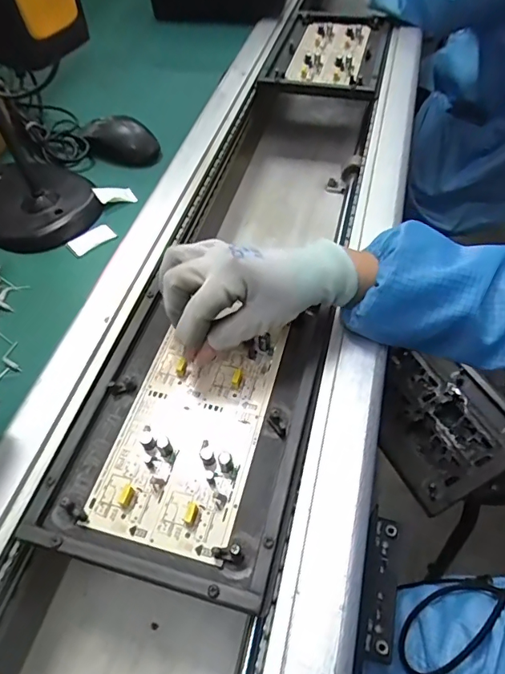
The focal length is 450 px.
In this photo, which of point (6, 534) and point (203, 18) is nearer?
point (6, 534)

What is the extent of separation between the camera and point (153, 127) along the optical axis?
857 mm

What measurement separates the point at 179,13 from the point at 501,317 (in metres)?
0.73

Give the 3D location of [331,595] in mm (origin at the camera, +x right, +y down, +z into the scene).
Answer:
(48, 156, 274)

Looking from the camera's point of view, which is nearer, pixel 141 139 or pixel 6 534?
pixel 6 534

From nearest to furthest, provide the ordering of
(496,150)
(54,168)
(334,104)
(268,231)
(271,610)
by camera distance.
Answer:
(271,610) < (54,168) < (268,231) < (334,104) < (496,150)

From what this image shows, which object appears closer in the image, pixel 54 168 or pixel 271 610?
pixel 271 610

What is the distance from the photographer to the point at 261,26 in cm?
72.9

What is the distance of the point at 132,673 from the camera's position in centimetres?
35.5

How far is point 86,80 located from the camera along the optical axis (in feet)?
2.69

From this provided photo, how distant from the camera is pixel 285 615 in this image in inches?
10.86

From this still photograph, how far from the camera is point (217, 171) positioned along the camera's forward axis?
57.8 cm

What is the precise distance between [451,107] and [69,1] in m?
0.95

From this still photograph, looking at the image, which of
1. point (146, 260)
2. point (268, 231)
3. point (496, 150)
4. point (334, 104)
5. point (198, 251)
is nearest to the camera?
point (198, 251)

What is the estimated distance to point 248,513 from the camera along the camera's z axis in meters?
0.32

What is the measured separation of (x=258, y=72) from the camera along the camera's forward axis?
644 millimetres

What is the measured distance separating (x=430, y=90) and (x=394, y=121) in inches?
25.37

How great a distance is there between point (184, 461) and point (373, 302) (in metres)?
0.18

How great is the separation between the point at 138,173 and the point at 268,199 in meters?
0.22

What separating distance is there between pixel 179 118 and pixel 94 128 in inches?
11.96

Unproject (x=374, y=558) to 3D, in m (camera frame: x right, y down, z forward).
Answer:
(0.096, 0.174, 0.358)

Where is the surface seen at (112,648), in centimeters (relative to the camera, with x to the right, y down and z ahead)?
(-11.0, 24.6, 36.1)

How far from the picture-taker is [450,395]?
0.67 meters
